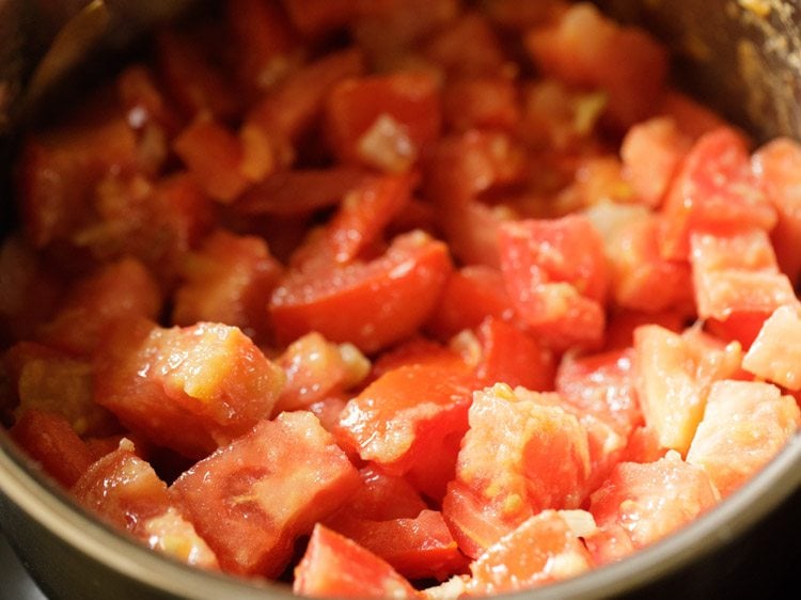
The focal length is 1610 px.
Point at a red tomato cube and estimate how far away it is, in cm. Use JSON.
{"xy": [267, 492], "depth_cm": 27.7}
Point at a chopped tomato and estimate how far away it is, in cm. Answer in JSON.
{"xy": [186, 382], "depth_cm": 28.7}
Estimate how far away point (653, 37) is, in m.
0.373
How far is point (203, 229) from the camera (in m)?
0.350
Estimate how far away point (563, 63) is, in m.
0.369
